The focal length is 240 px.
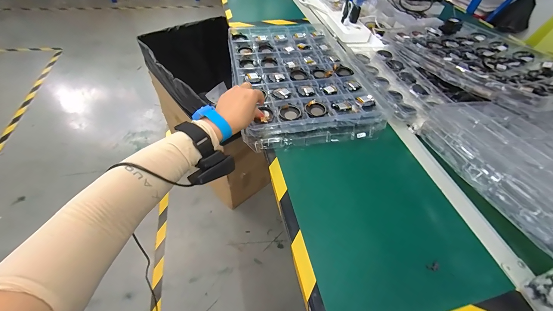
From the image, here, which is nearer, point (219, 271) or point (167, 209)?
point (219, 271)

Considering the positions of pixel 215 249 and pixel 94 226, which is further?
pixel 215 249

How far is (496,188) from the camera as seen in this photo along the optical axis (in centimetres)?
38.4

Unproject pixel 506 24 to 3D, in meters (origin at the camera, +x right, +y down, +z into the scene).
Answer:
(1.500, -0.853, 1.570)

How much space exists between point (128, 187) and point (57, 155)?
5.396 ft

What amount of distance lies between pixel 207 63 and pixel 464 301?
1307 mm

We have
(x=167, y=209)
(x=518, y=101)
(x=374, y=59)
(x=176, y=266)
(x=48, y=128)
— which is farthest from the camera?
(x=48, y=128)

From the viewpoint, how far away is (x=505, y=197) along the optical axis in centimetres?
37.6

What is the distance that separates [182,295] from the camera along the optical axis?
94.3 centimetres

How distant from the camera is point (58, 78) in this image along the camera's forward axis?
1844 millimetres

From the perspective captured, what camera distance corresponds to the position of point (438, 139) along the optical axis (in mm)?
477

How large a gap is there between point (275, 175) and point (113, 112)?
1.768 meters

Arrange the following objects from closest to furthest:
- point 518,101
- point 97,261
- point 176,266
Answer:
point 97,261 → point 518,101 → point 176,266

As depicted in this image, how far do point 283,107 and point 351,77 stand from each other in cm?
21.4

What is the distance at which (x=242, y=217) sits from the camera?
1163 millimetres

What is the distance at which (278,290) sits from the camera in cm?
100.5

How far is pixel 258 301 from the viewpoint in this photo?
980 millimetres

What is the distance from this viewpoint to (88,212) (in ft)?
0.813

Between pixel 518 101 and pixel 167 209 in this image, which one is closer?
pixel 518 101

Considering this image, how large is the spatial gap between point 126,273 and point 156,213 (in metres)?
0.270

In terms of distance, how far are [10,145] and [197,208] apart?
46.52 inches

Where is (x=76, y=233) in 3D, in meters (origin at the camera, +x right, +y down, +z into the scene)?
(-0.196, 0.077, 0.236)

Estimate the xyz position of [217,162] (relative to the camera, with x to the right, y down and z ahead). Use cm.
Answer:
(-8.8, 1.1, 35.9)
